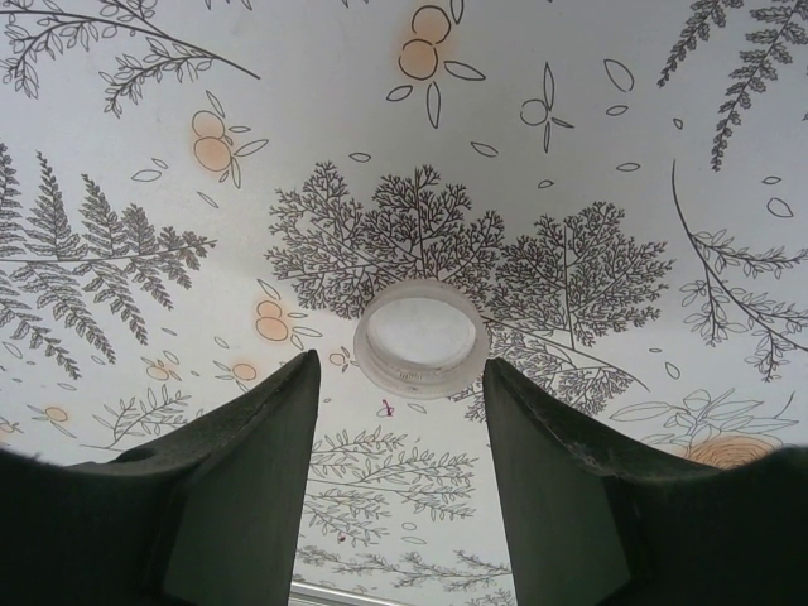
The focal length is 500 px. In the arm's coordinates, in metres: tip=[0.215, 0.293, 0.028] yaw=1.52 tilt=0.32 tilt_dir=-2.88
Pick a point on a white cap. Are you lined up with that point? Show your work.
White cap: at (421, 338)
Going straight down, the gripper lands at: (406, 331)
Offset right in the picture ≈ 0.004 m
Offset up in the picture ≈ -0.004 m
Picture right, in the arm's axes = (cos(yaw), sin(yaw)) = (cos(1.52), sin(1.52)) = (0.051, 0.999)
Picture up, in the arm's axes = (-sin(yaw), cos(yaw)) = (-0.999, 0.051)
Move = offset right × picture right + offset up × picture up = 0.004 × (0.051, 0.999) + (-0.004) × (-0.999, 0.051) = (0.004, 0.004) m
New position = tip + move = (0.215, 0.293) + (0.004, 0.004) = (0.219, 0.297) m
Length of the move = √(0.004² + 0.004²) = 0.006 m
Lined up (within 0.02 m)? 0.006 < 0.02, so yes
